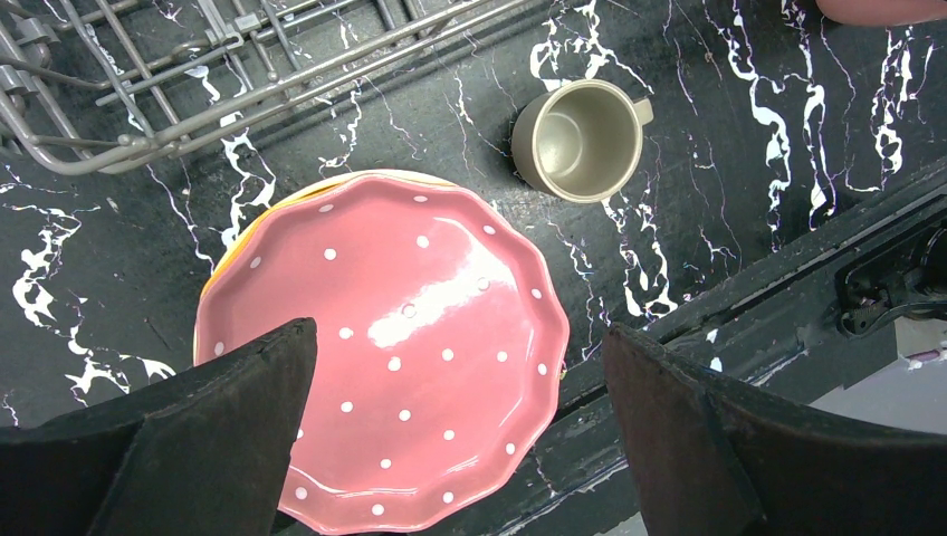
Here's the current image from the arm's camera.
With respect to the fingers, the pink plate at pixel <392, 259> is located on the left.
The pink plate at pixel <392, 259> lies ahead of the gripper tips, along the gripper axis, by 9 centimeters.
